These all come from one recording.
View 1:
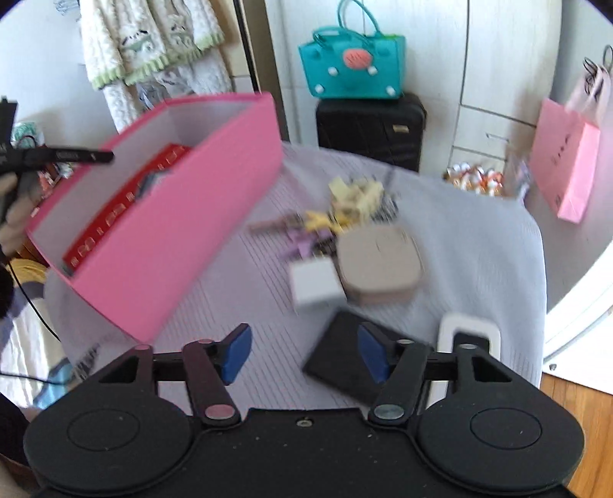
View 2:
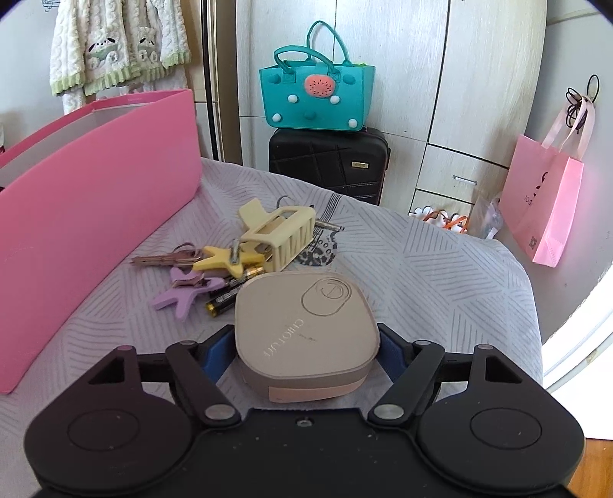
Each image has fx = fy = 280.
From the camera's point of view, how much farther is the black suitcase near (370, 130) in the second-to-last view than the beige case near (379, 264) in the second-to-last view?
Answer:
57.6 centimeters
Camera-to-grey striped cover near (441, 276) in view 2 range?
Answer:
21.0 centimeters
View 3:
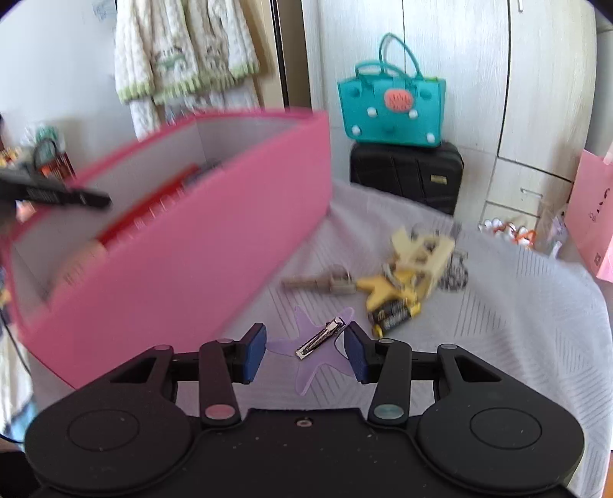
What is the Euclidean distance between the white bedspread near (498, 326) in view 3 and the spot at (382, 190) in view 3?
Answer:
71.7 centimeters
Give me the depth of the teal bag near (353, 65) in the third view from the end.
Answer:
67.4 centimeters
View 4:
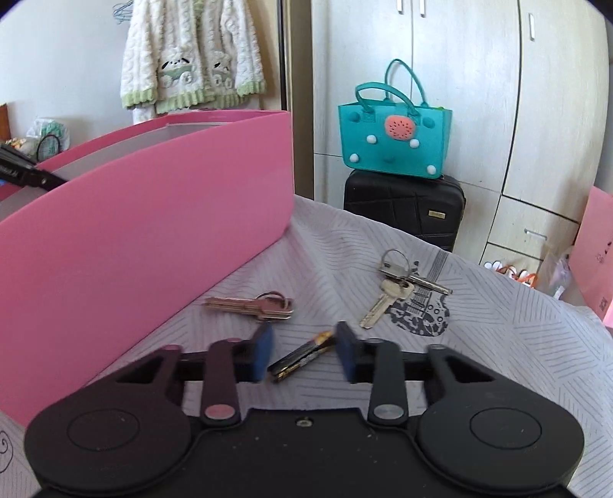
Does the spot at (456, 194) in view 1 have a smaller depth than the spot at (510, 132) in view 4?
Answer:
yes
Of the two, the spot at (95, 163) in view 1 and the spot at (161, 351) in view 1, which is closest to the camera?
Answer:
the spot at (161, 351) in view 1
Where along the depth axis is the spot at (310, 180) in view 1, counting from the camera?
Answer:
35.1 centimeters
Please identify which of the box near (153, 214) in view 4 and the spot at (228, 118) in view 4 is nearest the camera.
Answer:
the box near (153, 214) in view 4
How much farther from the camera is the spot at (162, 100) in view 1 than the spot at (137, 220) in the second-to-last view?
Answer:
100.5 centimeters
